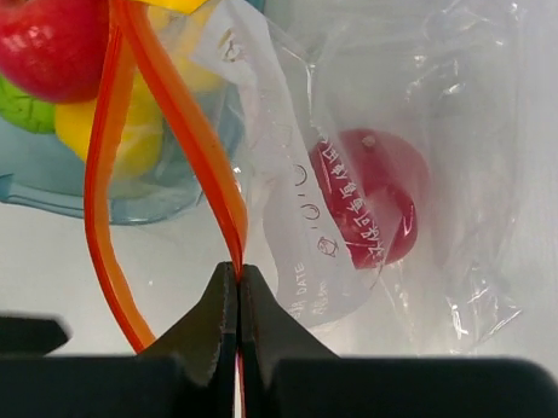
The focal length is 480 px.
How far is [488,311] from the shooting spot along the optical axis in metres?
0.298

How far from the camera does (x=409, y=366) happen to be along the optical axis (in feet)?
0.114

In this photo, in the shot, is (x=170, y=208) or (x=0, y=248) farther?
(x=0, y=248)

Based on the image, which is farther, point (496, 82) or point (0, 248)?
point (0, 248)

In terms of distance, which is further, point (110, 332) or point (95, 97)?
point (110, 332)

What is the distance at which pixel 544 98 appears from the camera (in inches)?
11.05

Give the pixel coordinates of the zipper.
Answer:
[172, 100]

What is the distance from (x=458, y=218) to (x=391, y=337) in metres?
0.089

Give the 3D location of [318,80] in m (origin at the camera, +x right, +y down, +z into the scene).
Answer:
(0.026, -0.084, 0.314)

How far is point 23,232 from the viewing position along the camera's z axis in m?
0.410

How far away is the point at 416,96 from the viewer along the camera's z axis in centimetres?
30.1

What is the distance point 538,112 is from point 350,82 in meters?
0.110

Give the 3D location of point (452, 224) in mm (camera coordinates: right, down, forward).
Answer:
(106, 9, 301)

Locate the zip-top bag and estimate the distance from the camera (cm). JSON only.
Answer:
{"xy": [421, 100], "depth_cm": 30.1}

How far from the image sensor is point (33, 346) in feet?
0.650

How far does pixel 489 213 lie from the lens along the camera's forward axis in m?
0.294

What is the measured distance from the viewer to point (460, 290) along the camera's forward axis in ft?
0.991

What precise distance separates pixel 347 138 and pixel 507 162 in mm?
94

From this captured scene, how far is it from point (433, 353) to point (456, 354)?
14 mm
